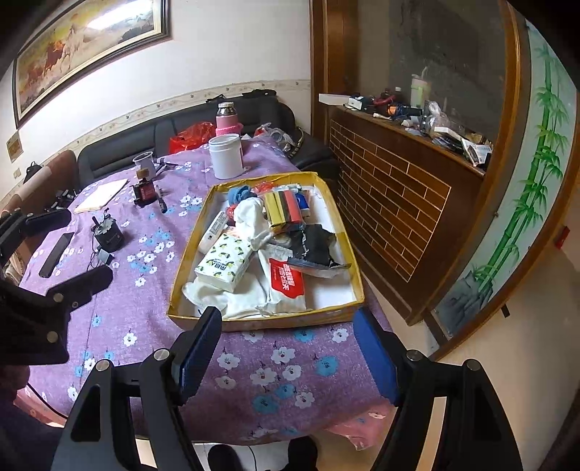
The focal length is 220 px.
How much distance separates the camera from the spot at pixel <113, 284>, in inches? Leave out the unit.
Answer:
12.3
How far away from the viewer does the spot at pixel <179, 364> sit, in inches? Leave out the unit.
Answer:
2.7
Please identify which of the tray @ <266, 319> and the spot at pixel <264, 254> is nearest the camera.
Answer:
tray @ <266, 319>
